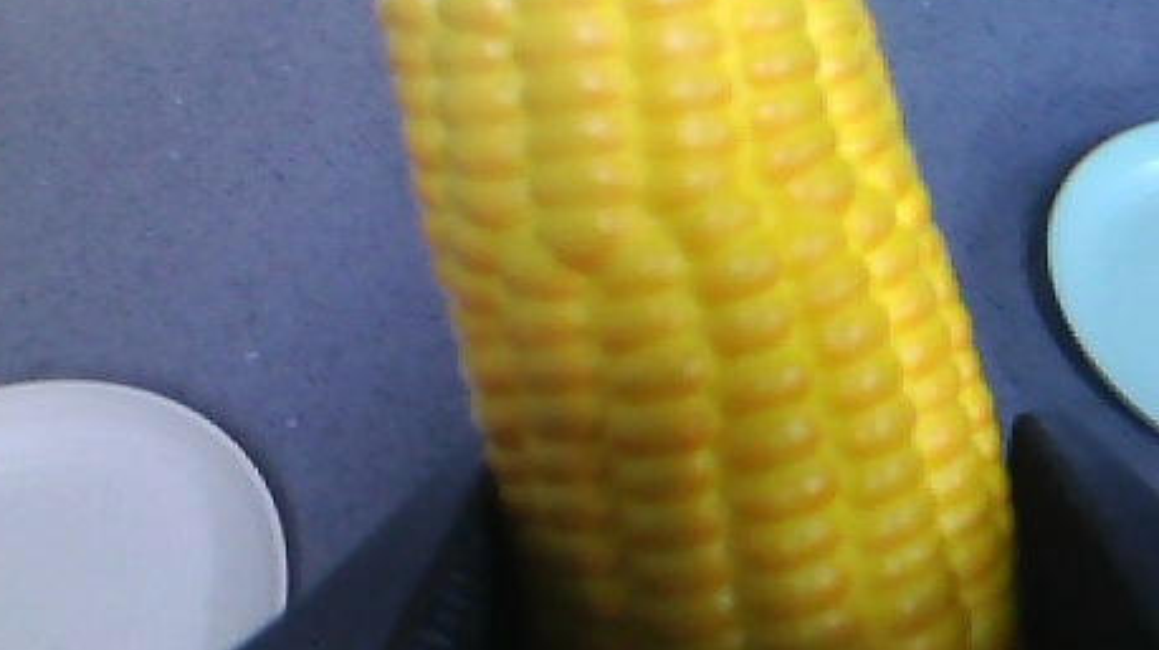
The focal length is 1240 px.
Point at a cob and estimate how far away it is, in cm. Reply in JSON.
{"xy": [735, 416], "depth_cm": 9.3}
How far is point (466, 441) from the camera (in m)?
0.490
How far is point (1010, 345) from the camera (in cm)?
53.7
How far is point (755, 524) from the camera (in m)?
0.095
